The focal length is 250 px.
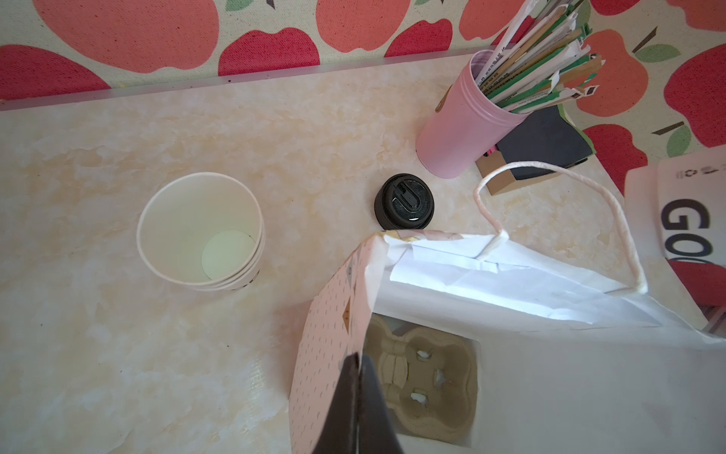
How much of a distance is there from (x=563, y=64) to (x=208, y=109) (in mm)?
485

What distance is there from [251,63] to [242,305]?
0.382 m

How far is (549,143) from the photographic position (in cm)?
50.3

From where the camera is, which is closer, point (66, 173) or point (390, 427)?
point (390, 427)

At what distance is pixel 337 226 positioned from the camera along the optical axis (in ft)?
1.261

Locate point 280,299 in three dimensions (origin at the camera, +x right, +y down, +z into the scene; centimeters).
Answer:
(-10.1, 9.4, 33.2)

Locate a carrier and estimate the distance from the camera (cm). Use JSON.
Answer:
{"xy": [428, 385], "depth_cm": 30.6}

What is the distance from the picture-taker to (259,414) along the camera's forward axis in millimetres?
288

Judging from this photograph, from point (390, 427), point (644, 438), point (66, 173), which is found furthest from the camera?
point (66, 173)

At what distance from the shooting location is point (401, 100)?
1.653ft

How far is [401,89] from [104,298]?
0.547 meters

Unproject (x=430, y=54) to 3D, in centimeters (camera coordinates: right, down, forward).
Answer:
(17.2, -36.8, 59.8)

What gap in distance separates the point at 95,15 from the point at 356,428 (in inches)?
19.49

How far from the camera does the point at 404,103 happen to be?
501mm

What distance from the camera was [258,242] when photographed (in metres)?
0.210

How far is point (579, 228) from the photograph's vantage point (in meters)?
0.515

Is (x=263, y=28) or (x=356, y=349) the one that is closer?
(x=356, y=349)

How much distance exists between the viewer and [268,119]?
414mm
